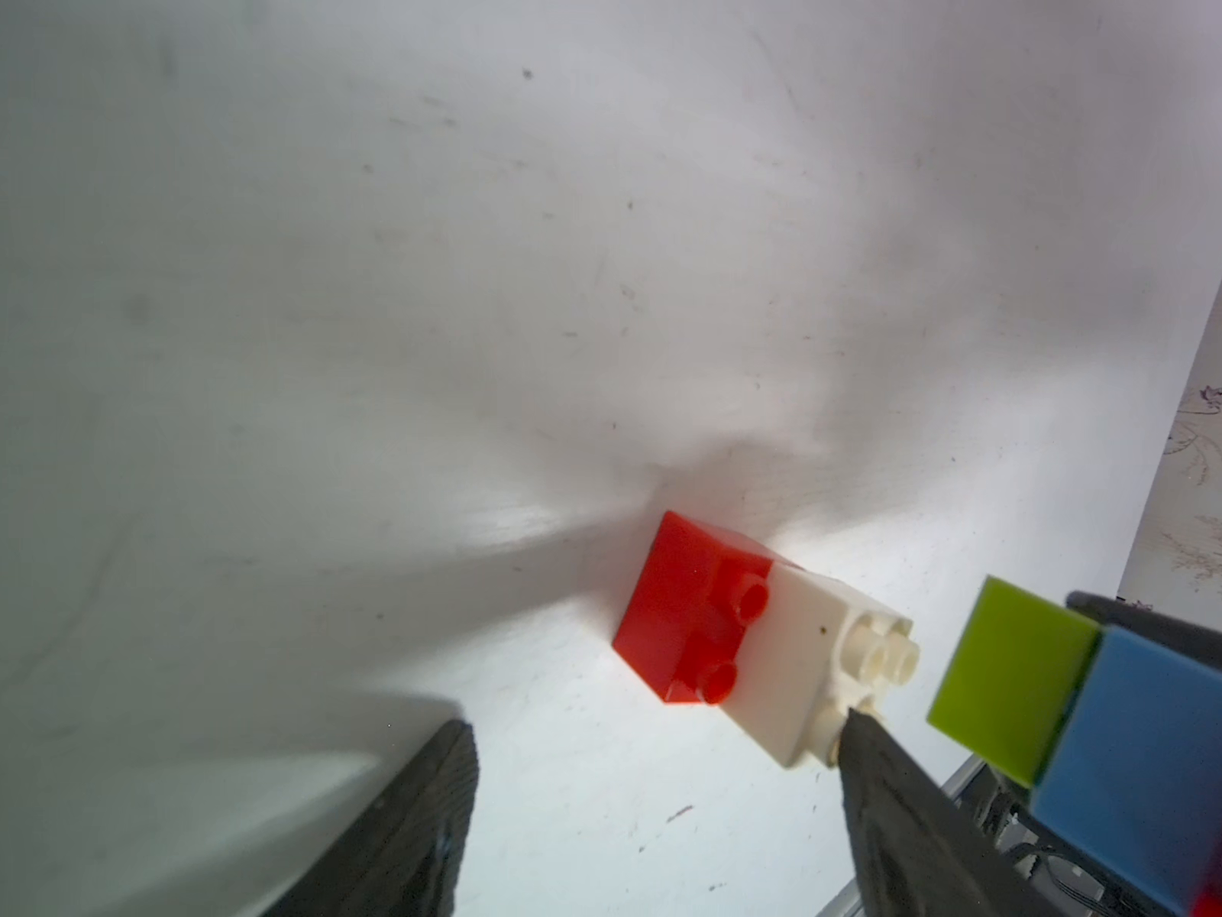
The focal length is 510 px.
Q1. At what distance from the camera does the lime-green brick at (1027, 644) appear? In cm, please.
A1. 10.0 cm.

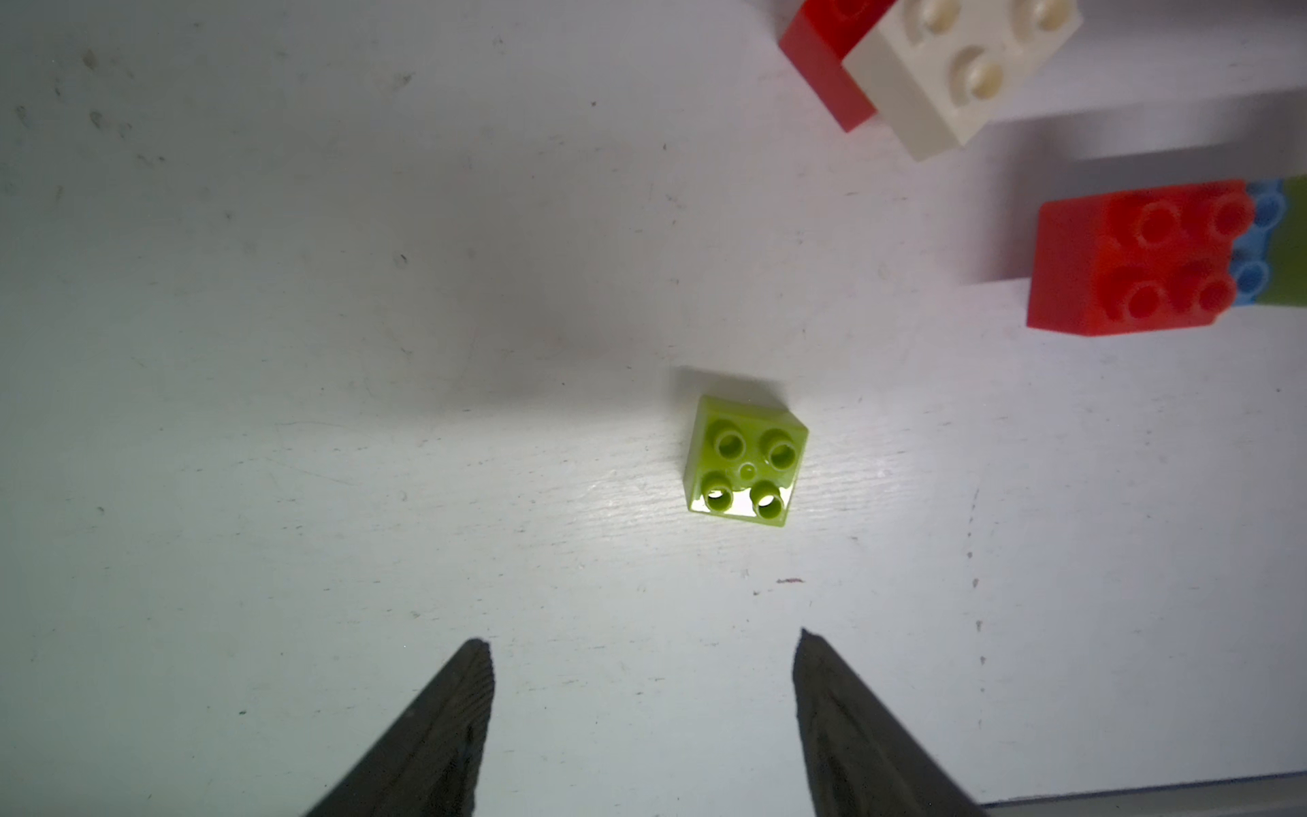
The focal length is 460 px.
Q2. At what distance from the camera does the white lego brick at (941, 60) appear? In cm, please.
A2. 9.9 cm.

